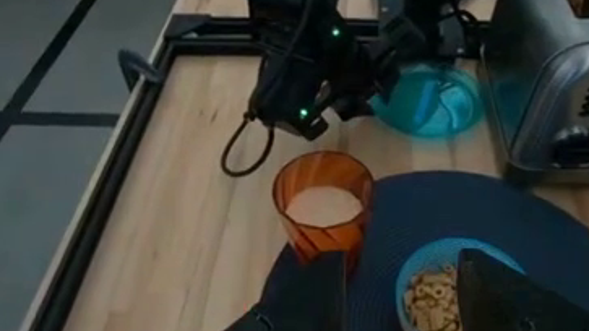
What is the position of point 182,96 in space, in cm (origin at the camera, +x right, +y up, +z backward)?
(-15.1, 9.4, -75.4)

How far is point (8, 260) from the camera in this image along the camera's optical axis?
1689 millimetres

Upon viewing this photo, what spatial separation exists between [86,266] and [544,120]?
1.628 ft

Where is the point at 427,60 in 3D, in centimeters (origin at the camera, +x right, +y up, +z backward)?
(19.6, 15.3, -75.8)

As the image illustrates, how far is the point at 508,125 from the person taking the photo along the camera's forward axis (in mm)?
586

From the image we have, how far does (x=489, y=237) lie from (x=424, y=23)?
340 mm

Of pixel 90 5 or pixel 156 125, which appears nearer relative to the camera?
pixel 156 125

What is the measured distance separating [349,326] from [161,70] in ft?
1.531

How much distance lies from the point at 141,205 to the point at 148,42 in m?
1.960

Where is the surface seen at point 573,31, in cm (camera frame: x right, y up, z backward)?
(27.1, 13.1, -48.4)

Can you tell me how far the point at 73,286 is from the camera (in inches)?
21.50

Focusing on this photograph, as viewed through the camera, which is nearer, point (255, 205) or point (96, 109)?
point (255, 205)

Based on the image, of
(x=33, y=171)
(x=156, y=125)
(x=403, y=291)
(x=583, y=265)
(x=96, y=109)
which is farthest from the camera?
(x=96, y=109)

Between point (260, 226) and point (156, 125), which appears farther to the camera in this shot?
point (156, 125)

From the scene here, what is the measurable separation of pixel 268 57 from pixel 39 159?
170.4 cm

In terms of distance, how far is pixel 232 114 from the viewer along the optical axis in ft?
2.358

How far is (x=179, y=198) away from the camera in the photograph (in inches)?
24.52

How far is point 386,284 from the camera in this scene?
51.6 cm

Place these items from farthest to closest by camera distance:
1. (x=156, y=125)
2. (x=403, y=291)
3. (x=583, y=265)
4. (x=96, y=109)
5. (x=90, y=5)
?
1. (x=90, y=5)
2. (x=96, y=109)
3. (x=156, y=125)
4. (x=583, y=265)
5. (x=403, y=291)

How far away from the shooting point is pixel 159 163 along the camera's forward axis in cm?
66.6

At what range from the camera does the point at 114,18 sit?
2595 millimetres

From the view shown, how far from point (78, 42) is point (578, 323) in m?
2.658

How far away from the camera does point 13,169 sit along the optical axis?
6.427 feet
